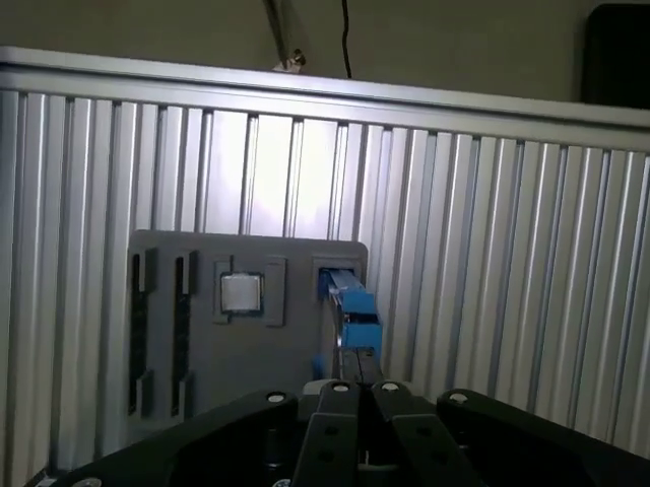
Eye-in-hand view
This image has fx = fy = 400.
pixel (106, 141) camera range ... 13.5 inches.
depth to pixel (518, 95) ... 45.2 inches.
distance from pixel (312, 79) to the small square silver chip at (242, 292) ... 7.6 inches.
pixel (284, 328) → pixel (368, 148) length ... 6.8 inches.
